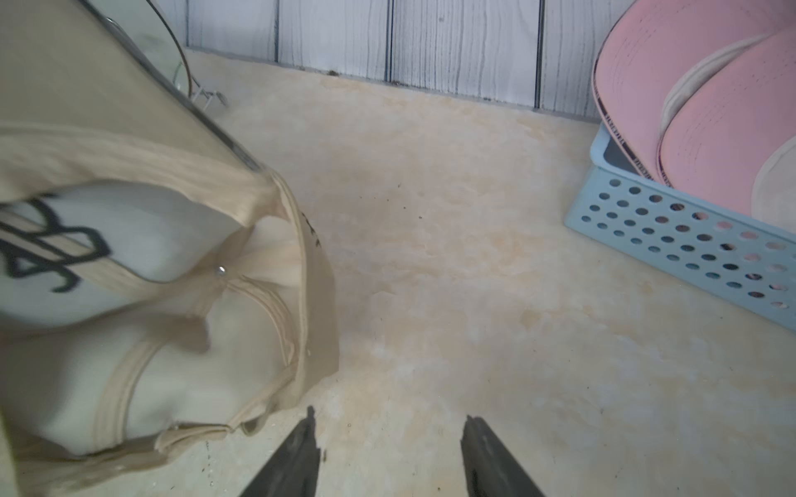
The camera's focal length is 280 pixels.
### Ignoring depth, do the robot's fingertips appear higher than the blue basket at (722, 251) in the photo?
no

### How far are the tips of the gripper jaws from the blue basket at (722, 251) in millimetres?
~272 millimeters

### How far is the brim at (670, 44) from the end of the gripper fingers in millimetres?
~334 millimeters

